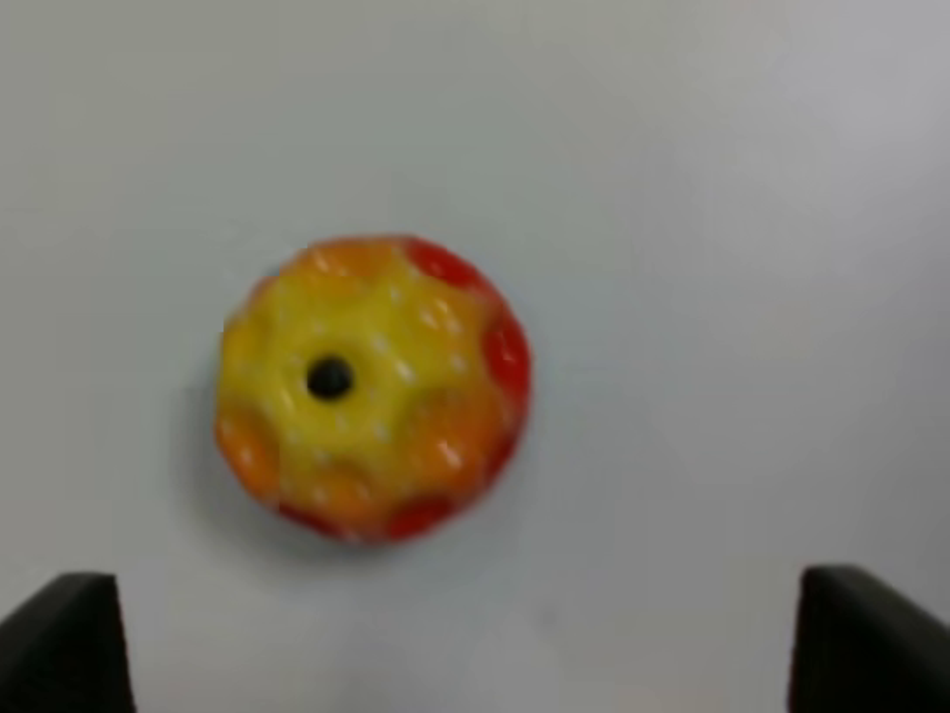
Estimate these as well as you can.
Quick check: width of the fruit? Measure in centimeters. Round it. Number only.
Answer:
6
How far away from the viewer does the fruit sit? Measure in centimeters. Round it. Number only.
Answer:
20
